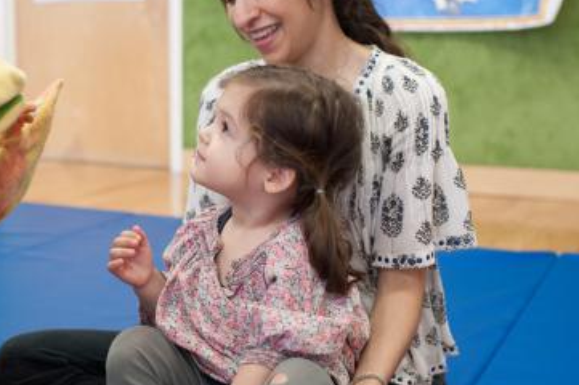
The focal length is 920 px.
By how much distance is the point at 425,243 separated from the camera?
111 centimetres

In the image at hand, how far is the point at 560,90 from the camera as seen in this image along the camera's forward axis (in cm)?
317

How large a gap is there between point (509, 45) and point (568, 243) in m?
0.91

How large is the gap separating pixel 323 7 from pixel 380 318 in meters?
0.40

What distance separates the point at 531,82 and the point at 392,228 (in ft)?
7.34

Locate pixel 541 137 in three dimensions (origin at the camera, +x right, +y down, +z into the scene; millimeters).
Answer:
(863, -192, 3230)

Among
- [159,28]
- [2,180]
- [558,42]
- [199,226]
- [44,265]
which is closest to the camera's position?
[2,180]

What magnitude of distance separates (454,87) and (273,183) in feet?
7.70

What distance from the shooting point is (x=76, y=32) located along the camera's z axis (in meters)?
3.95

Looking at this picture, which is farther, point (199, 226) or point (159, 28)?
point (159, 28)

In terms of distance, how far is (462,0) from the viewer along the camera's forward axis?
317 centimetres

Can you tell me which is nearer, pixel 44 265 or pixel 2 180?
pixel 2 180

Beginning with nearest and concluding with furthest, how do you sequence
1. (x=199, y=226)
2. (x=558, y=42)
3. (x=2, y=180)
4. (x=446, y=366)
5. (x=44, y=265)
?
(x=2, y=180) < (x=199, y=226) < (x=446, y=366) < (x=44, y=265) < (x=558, y=42)

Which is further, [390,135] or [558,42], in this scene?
[558,42]

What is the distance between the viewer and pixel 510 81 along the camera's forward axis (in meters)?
3.23

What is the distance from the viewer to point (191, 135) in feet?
12.1

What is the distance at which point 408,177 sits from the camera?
112cm

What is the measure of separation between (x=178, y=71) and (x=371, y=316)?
272 cm

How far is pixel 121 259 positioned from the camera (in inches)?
43.5

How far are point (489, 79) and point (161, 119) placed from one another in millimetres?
1368

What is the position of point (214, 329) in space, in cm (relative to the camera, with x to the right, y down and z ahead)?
(-9, 16, 107)

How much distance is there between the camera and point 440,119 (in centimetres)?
116

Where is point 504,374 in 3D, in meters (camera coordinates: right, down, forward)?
(0.32, 0.27, 1.42)
